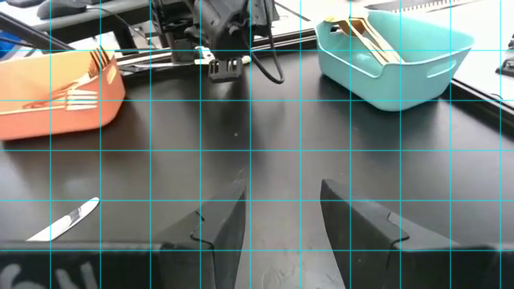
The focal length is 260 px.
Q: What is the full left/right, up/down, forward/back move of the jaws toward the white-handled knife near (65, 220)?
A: 22 centimeters to the left, 12 centimeters down, 13 centimeters forward
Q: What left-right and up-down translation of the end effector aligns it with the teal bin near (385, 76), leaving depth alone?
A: 15 centimeters to the right, 2 centimeters up
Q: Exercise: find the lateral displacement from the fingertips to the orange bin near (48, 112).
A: 30 centimeters to the left
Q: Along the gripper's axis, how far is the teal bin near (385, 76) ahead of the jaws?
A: about 24 centimeters
